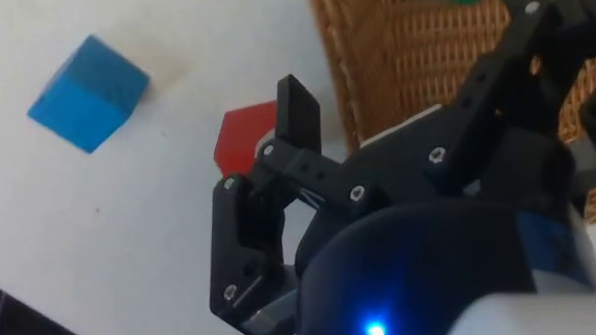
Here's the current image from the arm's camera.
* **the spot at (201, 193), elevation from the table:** 0 cm
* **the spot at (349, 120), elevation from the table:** 6 cm
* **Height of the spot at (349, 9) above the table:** 5 cm
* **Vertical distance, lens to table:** 36 cm
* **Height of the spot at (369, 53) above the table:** 4 cm
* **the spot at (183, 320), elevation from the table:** 0 cm
